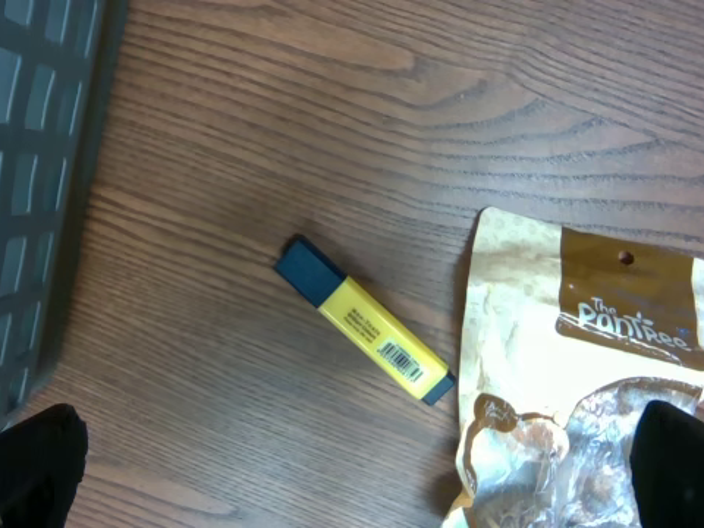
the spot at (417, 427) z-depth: 28 cm
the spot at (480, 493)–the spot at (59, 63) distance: 29 cm
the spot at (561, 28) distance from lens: 24 cm
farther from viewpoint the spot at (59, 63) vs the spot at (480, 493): The spot at (480, 493)
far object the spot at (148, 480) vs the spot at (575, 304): The spot at (148, 480)
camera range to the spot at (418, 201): 26 cm
